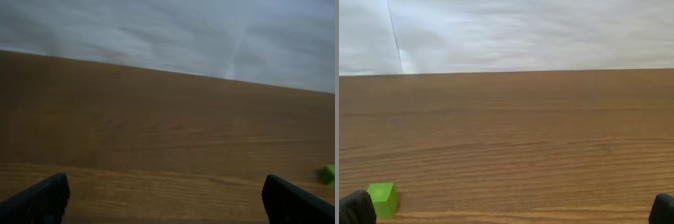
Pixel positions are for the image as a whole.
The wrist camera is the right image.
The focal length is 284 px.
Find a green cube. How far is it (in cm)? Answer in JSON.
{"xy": [383, 200], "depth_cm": 29.4}
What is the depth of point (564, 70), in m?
0.644
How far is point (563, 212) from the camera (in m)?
0.305
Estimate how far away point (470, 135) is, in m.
0.435
